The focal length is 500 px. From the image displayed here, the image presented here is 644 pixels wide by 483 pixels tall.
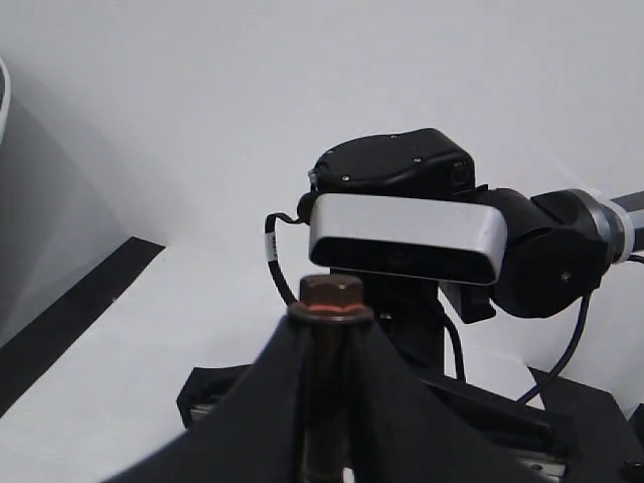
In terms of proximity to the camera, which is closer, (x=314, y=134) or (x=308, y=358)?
(x=308, y=358)

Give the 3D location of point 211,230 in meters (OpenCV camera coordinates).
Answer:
(-0.160, 0.016, 0.719)

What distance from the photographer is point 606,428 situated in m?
0.67

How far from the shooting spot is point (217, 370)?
0.22 meters

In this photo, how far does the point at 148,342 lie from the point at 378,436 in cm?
53.6

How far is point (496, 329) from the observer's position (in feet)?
2.40

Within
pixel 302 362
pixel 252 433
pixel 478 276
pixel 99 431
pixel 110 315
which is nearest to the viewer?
pixel 252 433

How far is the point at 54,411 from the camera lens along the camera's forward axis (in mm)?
451

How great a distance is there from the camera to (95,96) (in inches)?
25.75

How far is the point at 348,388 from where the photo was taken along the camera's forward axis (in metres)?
0.10

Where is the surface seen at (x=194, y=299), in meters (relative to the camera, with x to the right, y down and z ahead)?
(-0.167, 0.104, 0.649)

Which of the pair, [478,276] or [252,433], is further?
[478,276]

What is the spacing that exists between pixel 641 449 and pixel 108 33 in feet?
2.83

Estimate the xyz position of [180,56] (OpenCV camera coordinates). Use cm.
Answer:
(-17.5, -20.1, 61.6)

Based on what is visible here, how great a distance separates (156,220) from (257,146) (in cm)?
19.6

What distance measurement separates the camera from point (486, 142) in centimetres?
60.9

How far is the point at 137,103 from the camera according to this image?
65.1 cm

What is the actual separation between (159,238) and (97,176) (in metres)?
0.12

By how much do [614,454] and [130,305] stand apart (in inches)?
24.76

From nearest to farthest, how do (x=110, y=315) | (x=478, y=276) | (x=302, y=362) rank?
(x=302, y=362) < (x=478, y=276) < (x=110, y=315)

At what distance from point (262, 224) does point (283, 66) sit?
0.724 feet

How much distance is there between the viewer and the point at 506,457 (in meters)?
0.07
